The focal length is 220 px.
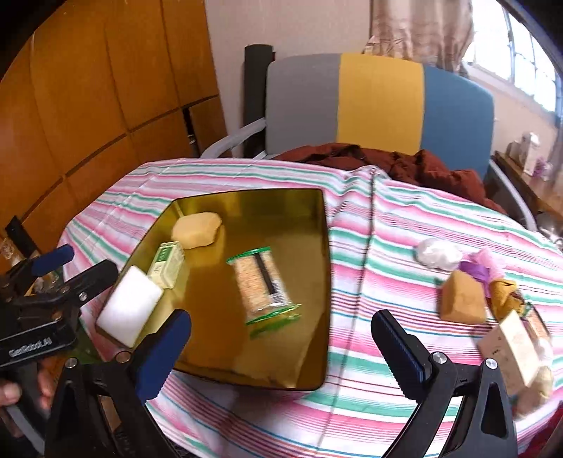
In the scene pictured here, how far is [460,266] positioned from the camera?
239mm

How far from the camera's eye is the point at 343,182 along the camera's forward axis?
445mm

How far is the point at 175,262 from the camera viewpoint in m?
0.29

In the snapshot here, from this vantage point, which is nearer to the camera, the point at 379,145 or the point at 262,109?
the point at 379,145

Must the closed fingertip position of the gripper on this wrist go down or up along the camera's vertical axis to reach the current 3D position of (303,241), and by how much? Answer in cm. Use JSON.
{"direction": "up", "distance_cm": 4.5}

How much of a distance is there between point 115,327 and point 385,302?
0.34 meters

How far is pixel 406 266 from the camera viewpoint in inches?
10.61

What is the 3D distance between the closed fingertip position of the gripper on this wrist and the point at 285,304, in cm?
9.8

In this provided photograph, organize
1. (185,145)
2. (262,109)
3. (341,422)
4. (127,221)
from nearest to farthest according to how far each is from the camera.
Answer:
(341,422)
(127,221)
(262,109)
(185,145)

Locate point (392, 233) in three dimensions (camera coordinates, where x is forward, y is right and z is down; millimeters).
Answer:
(313, 180, -21)

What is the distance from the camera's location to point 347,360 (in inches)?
7.57

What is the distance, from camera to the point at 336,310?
0.23 m

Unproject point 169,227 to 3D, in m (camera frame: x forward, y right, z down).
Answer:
(0.354, -0.200, -0.035)

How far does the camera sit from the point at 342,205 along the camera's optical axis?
1.218 ft

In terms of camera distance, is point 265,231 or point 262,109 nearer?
point 265,231

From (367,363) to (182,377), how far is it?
0.20 meters

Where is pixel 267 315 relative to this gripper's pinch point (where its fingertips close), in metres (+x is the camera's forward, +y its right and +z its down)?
(0.090, -0.014, 0.035)

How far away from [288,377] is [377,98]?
39.15 inches

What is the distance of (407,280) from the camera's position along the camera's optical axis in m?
0.25

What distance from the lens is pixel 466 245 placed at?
0.28 metres

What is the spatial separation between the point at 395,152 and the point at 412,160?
0.09 meters

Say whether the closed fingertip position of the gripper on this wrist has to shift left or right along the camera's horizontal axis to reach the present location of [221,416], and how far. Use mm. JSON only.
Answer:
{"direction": "left", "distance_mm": 60}

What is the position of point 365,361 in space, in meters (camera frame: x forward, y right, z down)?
(0.189, 0.088, 0.118)

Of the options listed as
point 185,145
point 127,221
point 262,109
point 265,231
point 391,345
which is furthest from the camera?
point 185,145

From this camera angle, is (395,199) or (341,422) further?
(395,199)

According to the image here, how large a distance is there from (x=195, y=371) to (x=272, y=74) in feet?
3.94

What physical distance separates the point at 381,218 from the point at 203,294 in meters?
0.30
